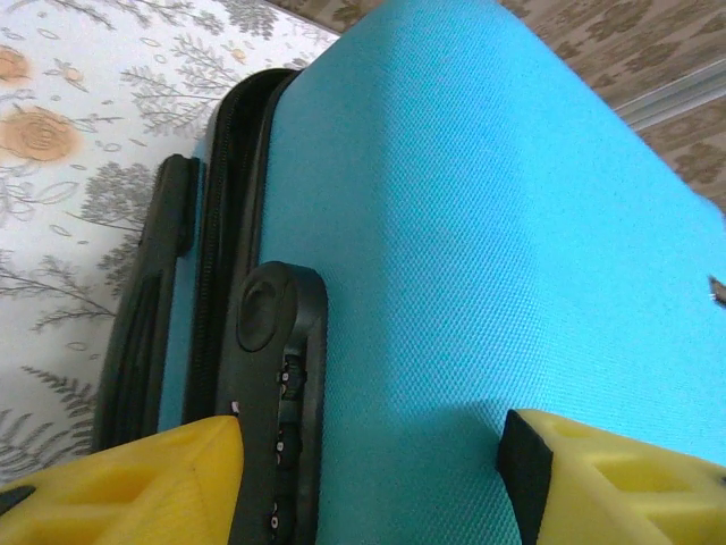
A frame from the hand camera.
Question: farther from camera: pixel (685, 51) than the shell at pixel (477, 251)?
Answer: yep

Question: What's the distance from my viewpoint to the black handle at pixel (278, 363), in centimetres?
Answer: 11.3 cm

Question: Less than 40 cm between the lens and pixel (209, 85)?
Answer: yep

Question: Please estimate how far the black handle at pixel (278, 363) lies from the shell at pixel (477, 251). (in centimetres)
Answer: 6.0 cm

